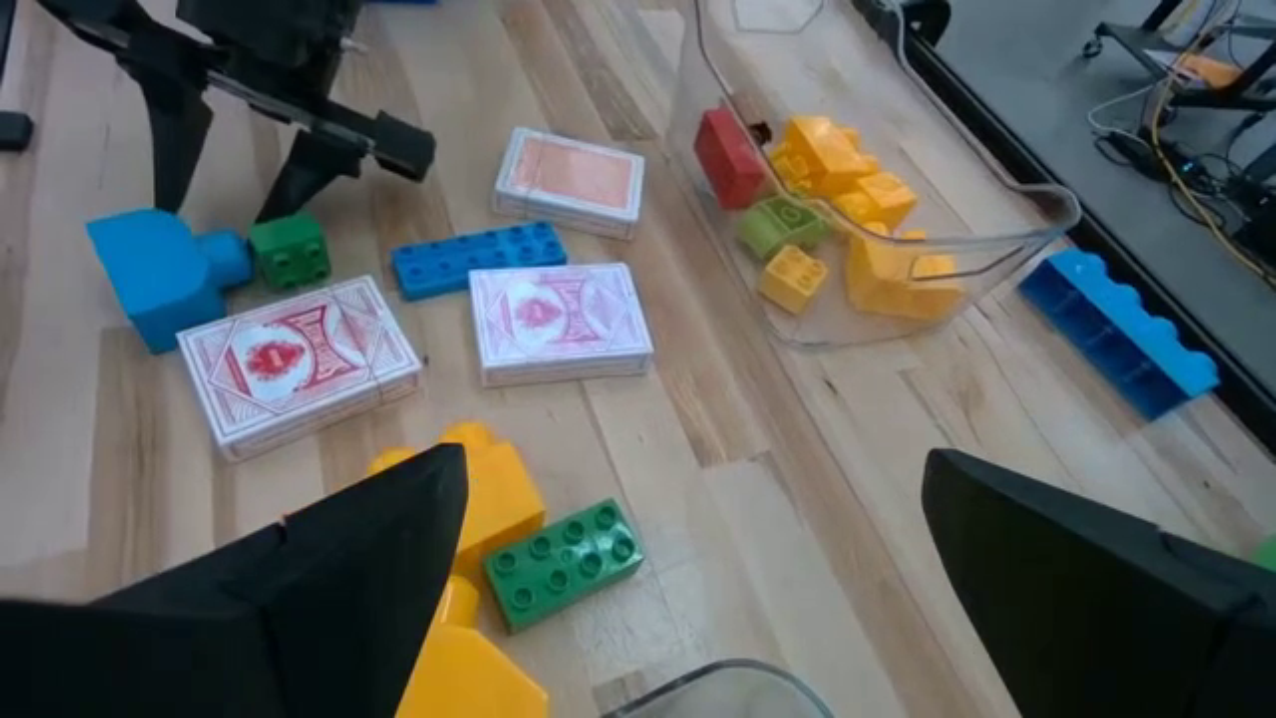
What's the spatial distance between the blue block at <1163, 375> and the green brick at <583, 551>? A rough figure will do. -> about 400 mm
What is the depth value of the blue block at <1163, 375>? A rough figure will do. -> about 422 mm
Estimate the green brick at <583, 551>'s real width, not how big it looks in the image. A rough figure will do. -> about 33 mm
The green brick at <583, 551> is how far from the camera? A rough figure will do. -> about 282 mm
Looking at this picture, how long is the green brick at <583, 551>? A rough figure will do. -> about 64 mm
